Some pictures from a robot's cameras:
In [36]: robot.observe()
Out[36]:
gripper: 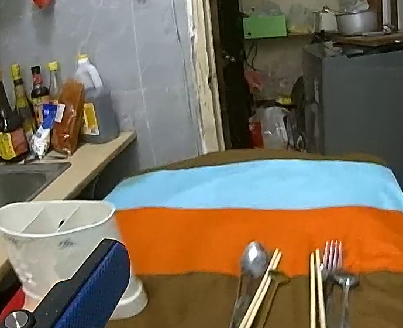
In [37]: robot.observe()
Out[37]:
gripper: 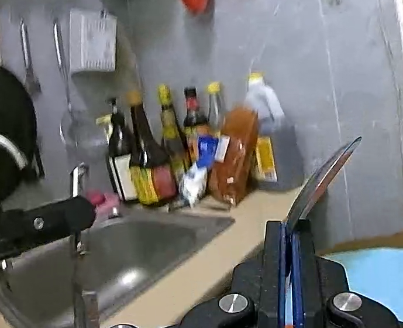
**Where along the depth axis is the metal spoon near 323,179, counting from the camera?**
118 mm

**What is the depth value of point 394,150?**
661 mm

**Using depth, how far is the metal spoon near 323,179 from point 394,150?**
646 mm

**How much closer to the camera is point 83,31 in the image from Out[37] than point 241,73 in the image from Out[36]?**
954 mm

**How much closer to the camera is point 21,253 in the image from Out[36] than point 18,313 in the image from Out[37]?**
78 mm

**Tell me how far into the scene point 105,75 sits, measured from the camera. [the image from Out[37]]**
950 mm

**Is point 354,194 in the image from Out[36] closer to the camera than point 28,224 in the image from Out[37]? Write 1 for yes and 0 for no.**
0

